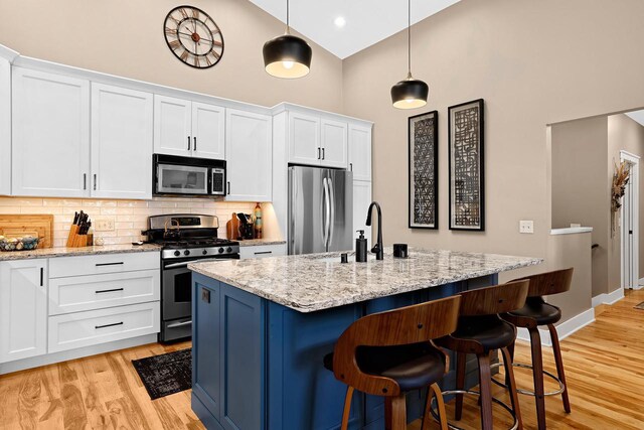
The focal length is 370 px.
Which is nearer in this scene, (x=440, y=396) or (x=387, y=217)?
(x=440, y=396)

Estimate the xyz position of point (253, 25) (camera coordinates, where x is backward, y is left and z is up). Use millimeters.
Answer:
(-4785, 885, 2430)

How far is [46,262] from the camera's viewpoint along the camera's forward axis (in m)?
2.93

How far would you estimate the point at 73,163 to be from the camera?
10.8 feet

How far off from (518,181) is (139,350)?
3.87m

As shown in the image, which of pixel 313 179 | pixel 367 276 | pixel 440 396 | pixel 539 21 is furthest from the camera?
pixel 313 179

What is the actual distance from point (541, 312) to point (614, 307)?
3.64 meters

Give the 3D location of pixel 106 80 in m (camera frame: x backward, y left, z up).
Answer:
(-3.45, 2.00, 1.25)

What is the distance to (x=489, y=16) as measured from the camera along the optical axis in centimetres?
384

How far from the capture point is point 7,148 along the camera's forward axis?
2.95m

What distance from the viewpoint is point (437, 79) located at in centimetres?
431

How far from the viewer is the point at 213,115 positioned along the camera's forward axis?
409 cm

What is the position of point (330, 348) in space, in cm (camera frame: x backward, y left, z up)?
(-179, -4, -64)

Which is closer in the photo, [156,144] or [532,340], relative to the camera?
[532,340]

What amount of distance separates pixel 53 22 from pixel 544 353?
17.7 feet

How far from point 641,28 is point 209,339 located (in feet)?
12.6

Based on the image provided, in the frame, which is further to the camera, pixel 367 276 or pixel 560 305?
pixel 560 305

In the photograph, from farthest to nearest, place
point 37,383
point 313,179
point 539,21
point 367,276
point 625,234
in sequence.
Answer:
point 625,234 > point 313,179 > point 539,21 > point 37,383 > point 367,276

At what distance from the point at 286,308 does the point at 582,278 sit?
378 centimetres

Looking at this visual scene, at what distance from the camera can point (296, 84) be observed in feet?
17.1

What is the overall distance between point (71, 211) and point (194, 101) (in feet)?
5.31

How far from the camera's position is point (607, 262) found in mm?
4898

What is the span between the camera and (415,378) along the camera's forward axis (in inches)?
53.5
